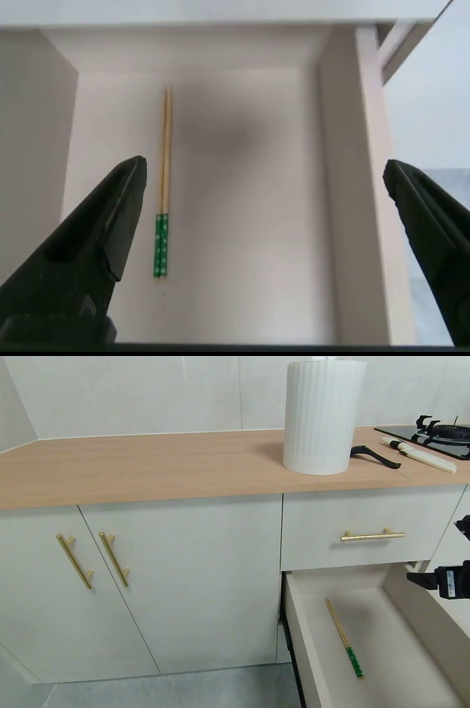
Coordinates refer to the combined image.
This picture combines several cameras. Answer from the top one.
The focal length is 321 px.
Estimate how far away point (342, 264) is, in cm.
34.1
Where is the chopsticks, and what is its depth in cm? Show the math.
Location: (165, 186)
Edge pixels: (160, 277), (167, 88)
Span in pixels = √((167 − 160)² + (277 − 88)²) = 189 px
True span ≈ 23.3 cm
Depth = focal length × true span / span in pixels = 321 × 23.3 / 189 = 39.6 cm
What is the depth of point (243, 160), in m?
0.41
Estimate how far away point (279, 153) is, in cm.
40.6
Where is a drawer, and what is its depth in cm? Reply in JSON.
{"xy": [353, 195], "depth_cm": 30.2}
